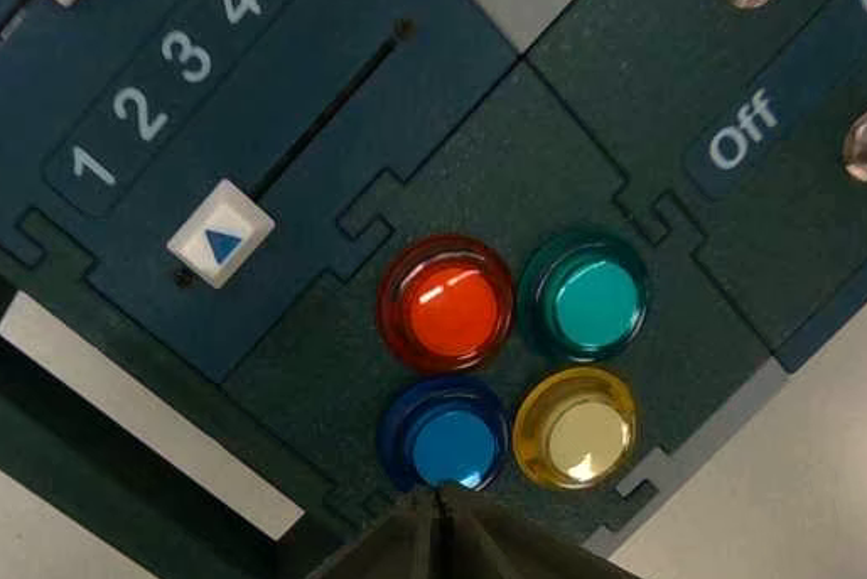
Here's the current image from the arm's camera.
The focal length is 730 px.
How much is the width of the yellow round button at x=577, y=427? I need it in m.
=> Around 0.031 metres
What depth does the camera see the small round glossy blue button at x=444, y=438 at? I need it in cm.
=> Around 17.2 centimetres
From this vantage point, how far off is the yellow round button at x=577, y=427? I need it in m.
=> Around 0.178 metres
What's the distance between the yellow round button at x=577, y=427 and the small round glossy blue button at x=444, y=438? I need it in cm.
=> Around 3.3 centimetres
